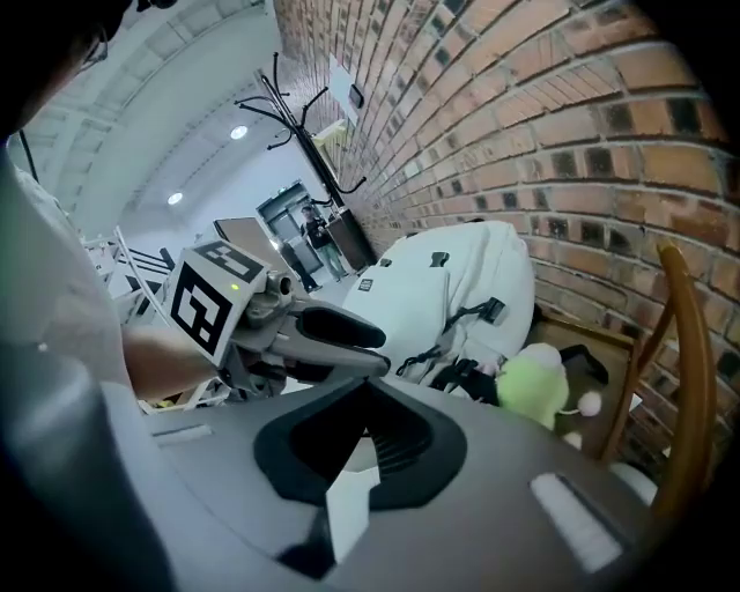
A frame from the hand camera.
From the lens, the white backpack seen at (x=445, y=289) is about twenty-three centimetres away.
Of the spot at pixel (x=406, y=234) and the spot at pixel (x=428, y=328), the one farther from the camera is the spot at pixel (x=406, y=234).
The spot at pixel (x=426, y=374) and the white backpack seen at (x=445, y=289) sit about twelve centimetres from each other.
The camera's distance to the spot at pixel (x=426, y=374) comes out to twenty-one centimetres.
